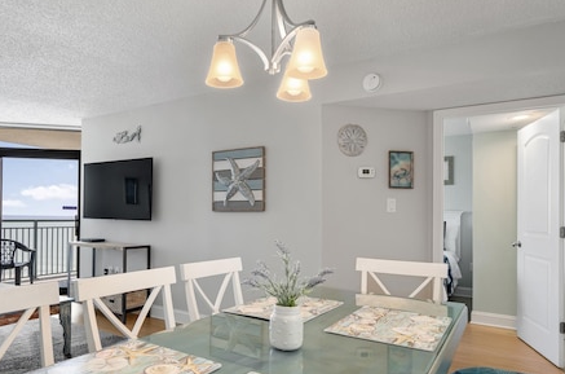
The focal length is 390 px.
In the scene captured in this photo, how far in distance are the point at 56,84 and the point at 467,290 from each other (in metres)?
5.20

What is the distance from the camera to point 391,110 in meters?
3.53

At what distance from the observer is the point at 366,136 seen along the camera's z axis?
344cm

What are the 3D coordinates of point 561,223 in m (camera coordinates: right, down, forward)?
(2.03, 0.28, 3.17)

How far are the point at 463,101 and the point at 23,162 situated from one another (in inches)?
210

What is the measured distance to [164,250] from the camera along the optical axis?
162 inches

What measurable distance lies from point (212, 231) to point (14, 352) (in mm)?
1965

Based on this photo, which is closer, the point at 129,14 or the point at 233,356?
the point at 233,356

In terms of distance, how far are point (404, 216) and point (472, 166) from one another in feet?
5.71

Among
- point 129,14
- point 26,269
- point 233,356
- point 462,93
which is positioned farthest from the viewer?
point 26,269

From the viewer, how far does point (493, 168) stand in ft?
14.2

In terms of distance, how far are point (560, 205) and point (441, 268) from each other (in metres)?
1.58

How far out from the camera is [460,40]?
290 cm

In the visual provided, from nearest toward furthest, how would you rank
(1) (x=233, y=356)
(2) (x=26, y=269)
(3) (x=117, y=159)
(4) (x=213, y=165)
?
(1) (x=233, y=356) → (4) (x=213, y=165) → (3) (x=117, y=159) → (2) (x=26, y=269)

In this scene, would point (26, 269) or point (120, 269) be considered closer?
point (120, 269)

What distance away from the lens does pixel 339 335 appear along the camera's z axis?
1384 mm

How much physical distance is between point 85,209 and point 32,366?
8.07 ft

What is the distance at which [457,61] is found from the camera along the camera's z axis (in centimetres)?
292

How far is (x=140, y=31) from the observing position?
8.42 feet

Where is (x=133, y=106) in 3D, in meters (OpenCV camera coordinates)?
(-1.70, -0.90, 4.37)

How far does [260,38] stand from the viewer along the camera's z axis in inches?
108

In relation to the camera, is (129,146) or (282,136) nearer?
(282,136)

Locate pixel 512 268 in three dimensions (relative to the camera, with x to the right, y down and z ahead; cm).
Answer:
(223, 82, 412)
